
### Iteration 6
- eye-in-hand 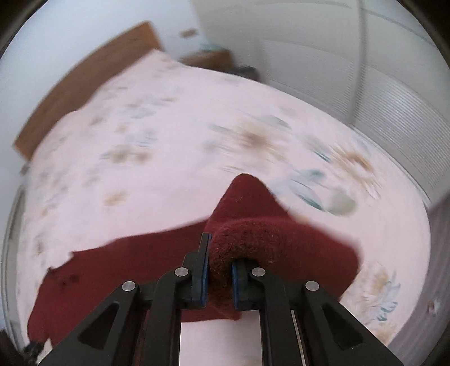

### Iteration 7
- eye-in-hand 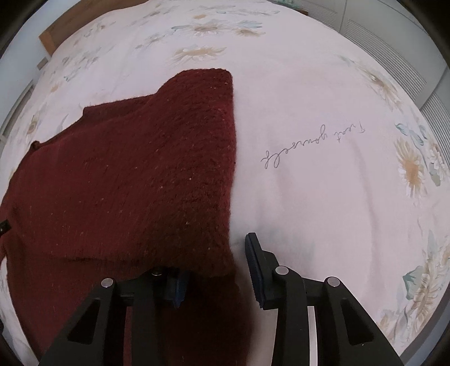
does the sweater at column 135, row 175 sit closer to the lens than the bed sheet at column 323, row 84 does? Yep.
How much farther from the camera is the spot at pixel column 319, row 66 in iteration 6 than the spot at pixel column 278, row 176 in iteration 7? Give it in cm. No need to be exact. 57
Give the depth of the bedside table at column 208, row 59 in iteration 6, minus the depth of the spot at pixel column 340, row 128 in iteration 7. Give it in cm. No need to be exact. 105
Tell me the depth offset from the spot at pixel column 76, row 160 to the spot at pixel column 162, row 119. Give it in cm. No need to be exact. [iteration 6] -11
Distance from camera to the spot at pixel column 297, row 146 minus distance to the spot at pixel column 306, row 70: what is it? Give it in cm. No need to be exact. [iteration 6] -50
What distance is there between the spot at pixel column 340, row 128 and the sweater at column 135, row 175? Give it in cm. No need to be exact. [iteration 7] 19
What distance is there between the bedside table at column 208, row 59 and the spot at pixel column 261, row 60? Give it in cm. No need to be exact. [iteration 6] 48
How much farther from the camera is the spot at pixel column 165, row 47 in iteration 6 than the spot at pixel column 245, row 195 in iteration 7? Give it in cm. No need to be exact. 105
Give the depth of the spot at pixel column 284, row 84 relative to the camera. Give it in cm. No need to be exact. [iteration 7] 16
